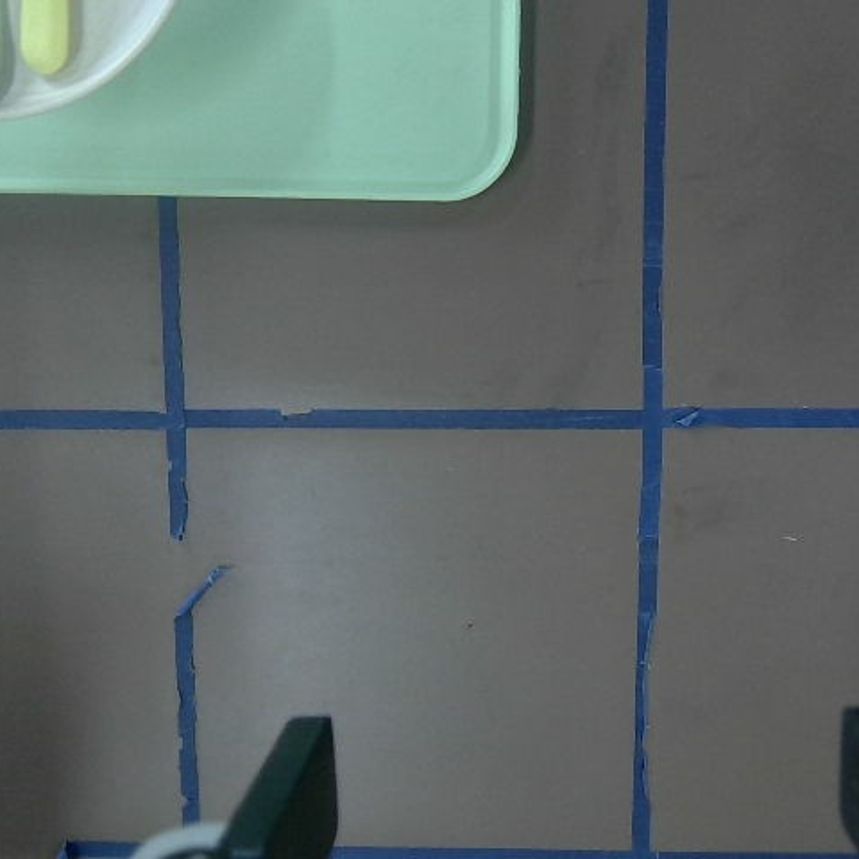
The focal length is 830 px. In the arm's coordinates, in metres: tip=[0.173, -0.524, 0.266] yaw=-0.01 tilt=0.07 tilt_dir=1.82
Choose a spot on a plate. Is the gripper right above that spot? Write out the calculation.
Plate: at (113, 27)
Where the gripper would land: (558, 523)
Offset right in the image ≈ -0.210 m
Offset up in the image ≈ 0.248 m
Image right, in the arm's axes = (cos(yaw), sin(yaw)) = (cos(-0.01), sin(-0.01)) = (1.000, -0.010)
Image up, in the arm's axes = (-sin(yaw), cos(yaw)) = (0.010, 1.000)
Move = offset right * image right + offset up * image up = -0.210 * (1.000, -0.010) + 0.248 * (0.010, 1.000) = (-0.208, 0.250) m
New position = tip + move = (0.173, -0.524) + (-0.208, 0.250) = (-0.035, -0.274) m
Length of the move = sqrt((-0.208)^2 + 0.250^2) = 0.325 m
Lined up (within 0.02 m)? 0.325 >= 0.02, so no
